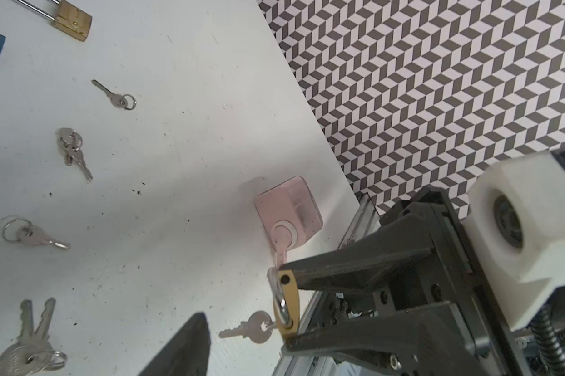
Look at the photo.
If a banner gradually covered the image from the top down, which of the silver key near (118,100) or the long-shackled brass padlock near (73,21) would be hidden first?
The long-shackled brass padlock.
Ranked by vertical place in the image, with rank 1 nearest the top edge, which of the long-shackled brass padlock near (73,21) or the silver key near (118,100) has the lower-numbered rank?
The long-shackled brass padlock.
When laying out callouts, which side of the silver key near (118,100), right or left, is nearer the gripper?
Right.
